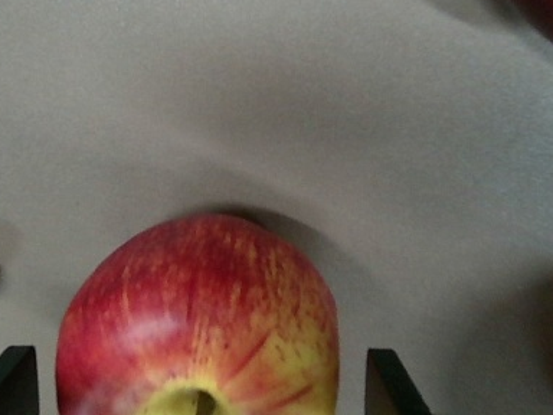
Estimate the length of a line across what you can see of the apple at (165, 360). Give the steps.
True size ≈ 6.7 cm
Edge pixels: (56, 360), (339, 360)
Size in pixels = 339 − 56 = 283 px
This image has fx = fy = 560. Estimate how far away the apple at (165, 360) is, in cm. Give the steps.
Depth = focal length × true size ÷ size in pixels = 560 × 6.7 ÷ 283 = 13.3 cm
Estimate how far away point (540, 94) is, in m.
0.158
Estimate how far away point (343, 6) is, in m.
0.155
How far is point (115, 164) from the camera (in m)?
0.176
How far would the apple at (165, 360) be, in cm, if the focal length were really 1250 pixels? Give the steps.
Depth = focal length × true size ÷ size in pixels = 1250 × 6.7 ÷ 283 = 29.6 cm
